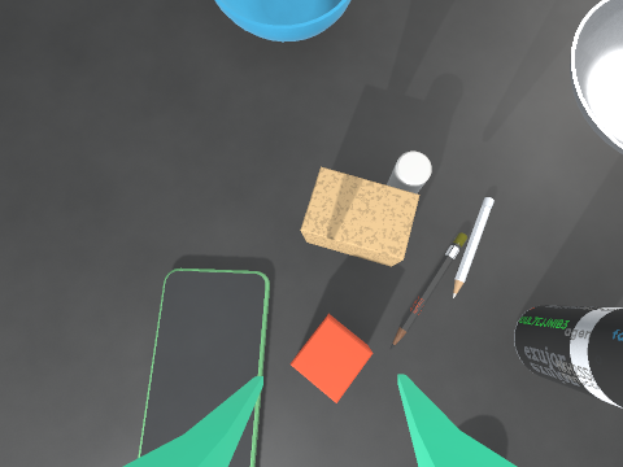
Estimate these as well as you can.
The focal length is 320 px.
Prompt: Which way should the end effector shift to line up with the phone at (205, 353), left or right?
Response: Left, as far as I can tell.

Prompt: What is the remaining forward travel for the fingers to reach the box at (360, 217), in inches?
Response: I'd say 2.5 inches.

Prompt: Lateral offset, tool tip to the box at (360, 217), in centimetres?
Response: 1.6 centimetres right.

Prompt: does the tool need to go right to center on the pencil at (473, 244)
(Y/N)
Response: Y

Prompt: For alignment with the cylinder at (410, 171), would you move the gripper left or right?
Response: Should be right.

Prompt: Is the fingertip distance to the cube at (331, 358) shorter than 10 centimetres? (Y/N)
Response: Y

